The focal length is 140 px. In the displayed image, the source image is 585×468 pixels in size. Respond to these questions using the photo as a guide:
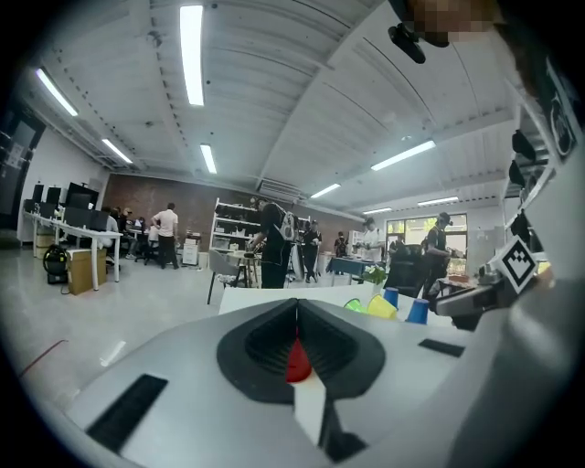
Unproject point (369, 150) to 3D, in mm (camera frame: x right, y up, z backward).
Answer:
(1446, 1593, -2229)

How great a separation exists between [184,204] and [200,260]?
182.0cm

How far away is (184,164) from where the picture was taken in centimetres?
306.5

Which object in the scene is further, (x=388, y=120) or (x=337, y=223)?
(x=337, y=223)

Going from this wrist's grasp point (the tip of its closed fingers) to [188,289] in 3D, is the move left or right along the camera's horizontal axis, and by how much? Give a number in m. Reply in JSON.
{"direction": "left", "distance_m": 1.731}

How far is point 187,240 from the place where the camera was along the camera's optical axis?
3.17 metres

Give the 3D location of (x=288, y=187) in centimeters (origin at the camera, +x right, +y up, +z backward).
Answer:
(-18.7, 143.0, -422.0)

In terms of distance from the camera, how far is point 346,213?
5208 millimetres

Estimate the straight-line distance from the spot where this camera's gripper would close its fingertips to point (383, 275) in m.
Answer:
0.59

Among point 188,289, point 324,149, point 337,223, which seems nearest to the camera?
point 188,289

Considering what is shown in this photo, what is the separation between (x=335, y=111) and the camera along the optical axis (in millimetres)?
1555

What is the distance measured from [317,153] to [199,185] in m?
3.62

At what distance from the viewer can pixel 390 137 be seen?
1.77 meters

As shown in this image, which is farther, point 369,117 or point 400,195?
point 400,195

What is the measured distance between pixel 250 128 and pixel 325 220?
3767mm

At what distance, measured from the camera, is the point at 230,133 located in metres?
2.14

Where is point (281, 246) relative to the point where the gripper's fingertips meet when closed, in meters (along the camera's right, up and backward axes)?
(-0.141, -0.089, -1.375)

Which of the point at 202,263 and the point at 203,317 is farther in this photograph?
the point at 202,263

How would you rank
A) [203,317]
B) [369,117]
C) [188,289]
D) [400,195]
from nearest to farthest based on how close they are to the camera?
[203,317]
[369,117]
[188,289]
[400,195]

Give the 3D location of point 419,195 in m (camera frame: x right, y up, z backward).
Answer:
(3.807, 1.164, -3.294)

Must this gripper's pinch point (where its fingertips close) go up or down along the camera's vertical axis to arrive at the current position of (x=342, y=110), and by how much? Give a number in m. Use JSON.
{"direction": "up", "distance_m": 1.785}

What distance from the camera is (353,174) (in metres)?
3.07

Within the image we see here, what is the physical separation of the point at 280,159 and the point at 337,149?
1.29 metres

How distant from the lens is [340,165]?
2920 millimetres

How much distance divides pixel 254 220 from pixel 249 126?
2450 mm

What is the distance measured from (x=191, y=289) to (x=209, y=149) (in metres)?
2.49

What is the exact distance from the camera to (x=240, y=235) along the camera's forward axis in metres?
3.70
